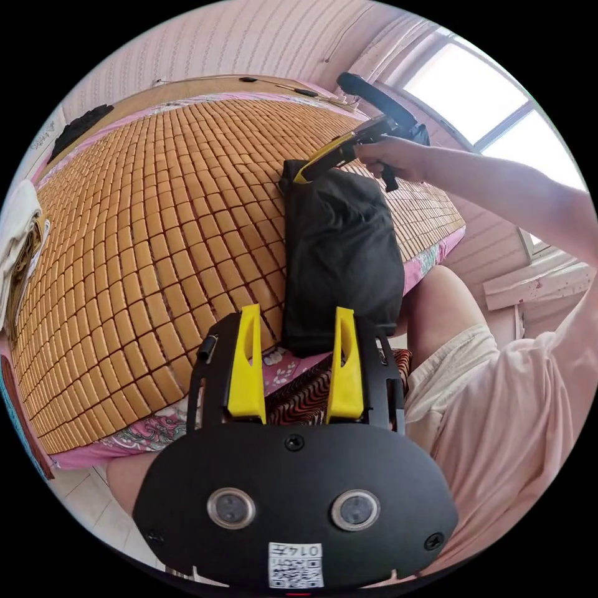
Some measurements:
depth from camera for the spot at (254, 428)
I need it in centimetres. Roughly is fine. 5
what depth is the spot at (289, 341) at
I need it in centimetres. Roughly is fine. 20
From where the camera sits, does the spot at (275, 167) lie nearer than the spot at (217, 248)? no
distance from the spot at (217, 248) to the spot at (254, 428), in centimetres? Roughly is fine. 22
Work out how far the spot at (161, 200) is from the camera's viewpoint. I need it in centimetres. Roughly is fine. 19
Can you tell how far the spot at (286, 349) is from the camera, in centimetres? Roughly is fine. 21
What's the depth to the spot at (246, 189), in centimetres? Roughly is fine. 24
